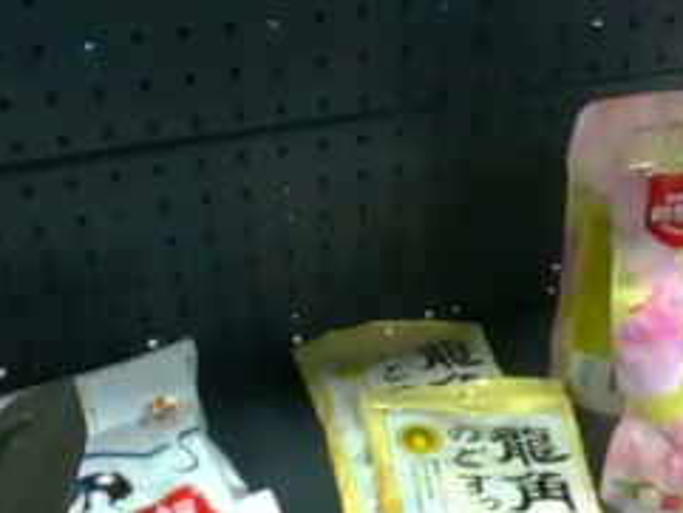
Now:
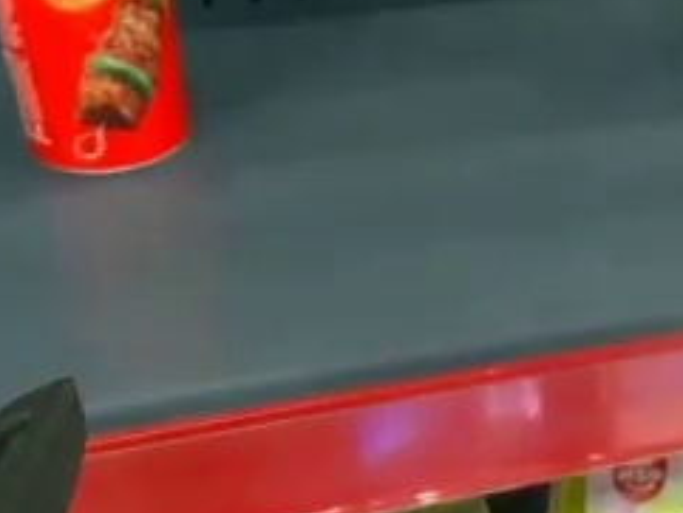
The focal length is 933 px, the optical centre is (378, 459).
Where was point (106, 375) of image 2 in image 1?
out of view
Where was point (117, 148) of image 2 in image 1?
out of view
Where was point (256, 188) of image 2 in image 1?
out of view
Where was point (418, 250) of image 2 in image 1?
out of view
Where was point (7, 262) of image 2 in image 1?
out of view
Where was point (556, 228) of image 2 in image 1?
out of view
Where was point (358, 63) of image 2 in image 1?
out of view
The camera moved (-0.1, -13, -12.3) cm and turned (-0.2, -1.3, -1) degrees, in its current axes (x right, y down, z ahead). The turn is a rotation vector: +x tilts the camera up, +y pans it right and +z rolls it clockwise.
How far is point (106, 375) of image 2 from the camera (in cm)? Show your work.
Same point in image 1: out of view, so can't triangulate
Estimated depth ≈ 28.1 cm
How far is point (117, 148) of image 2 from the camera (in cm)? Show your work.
Same point in image 1: out of view, so can't triangulate
Estimated depth ≈ 37.0 cm
